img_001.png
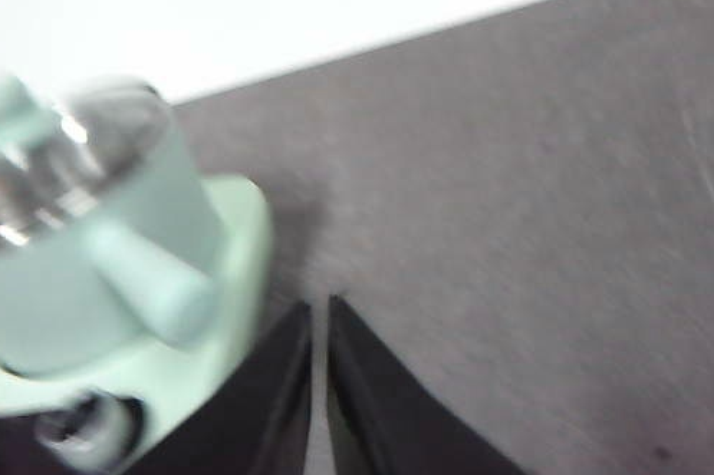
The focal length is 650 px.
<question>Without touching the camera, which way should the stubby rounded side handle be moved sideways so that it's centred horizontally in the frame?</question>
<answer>right</answer>
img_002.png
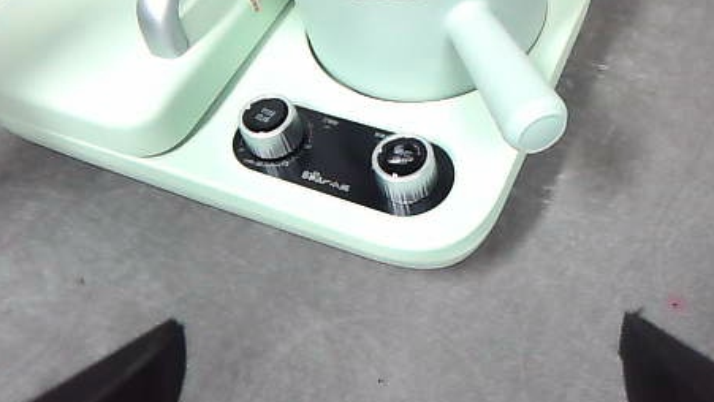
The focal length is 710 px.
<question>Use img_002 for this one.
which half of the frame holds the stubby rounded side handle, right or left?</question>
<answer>right</answer>
